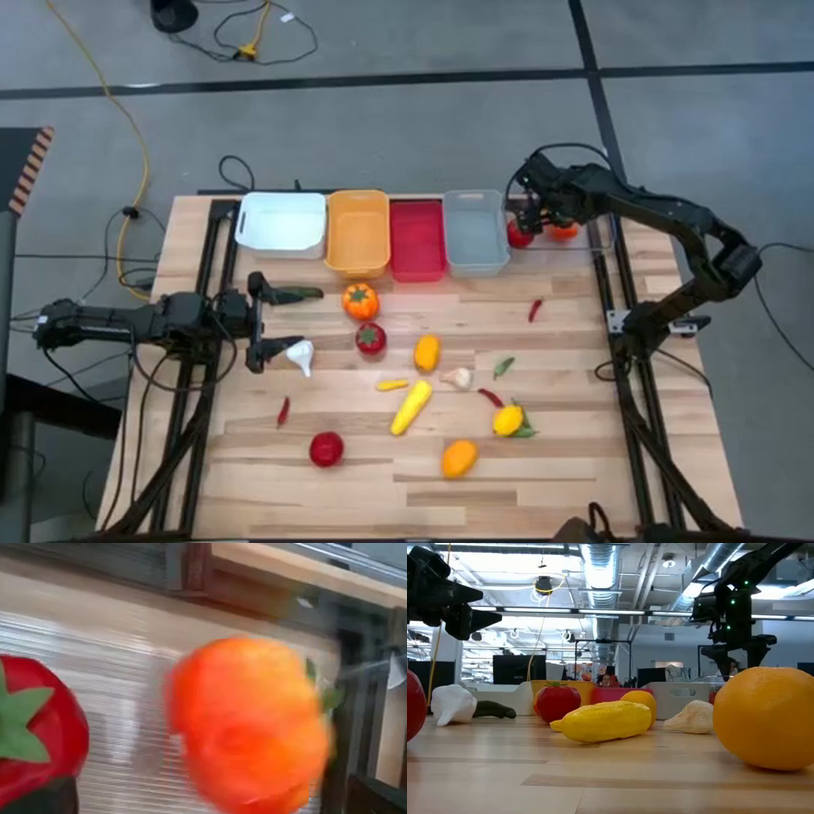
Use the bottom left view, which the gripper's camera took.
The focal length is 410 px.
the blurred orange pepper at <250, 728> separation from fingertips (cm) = 6
